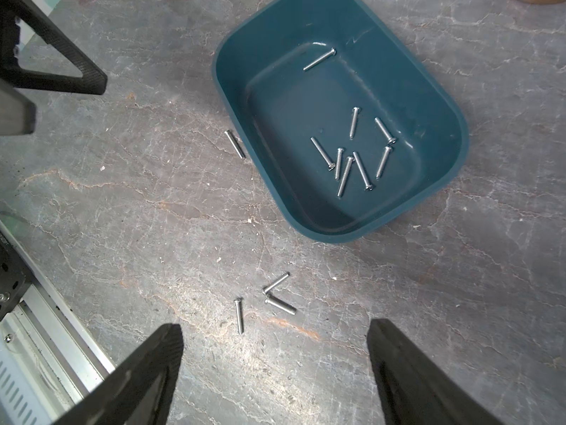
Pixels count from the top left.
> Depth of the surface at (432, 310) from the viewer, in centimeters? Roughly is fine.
I'd say 23 cm.
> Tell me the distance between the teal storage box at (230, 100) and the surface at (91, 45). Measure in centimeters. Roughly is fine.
Approximately 35 cm.
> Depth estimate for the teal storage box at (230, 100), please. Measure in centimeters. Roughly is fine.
Close to 26 cm.
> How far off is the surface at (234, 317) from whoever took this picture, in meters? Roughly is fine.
0.26 m.
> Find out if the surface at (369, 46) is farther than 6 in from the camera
yes
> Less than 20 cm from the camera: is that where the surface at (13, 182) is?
no
